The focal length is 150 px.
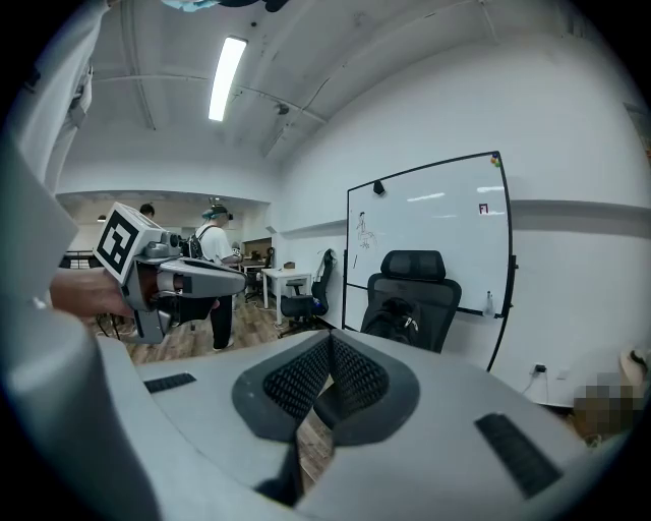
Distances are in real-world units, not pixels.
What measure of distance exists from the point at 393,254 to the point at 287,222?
7.909ft

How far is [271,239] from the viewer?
13.146ft

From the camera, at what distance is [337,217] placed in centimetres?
173.4

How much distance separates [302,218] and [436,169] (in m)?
1.952

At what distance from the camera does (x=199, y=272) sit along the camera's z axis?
13.9 cm

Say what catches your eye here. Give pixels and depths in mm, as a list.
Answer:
- chair [412, 292]: 799 mm
- bag [397, 319]: 601 mm

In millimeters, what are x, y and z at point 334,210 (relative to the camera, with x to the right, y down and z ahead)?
(60, -536, 1778)

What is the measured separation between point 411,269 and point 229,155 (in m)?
3.740

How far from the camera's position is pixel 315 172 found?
6.870 ft

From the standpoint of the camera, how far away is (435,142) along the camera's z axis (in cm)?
84.0

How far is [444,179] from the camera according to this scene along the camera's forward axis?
0.749m

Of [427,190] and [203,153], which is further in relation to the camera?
[203,153]

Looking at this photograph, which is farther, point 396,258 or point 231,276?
point 396,258

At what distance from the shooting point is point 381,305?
0.638 m

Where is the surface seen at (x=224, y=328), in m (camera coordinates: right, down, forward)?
(-1.125, 0.785, 1.366)

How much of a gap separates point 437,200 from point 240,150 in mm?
3702

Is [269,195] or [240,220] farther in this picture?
[240,220]

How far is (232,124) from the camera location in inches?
77.97
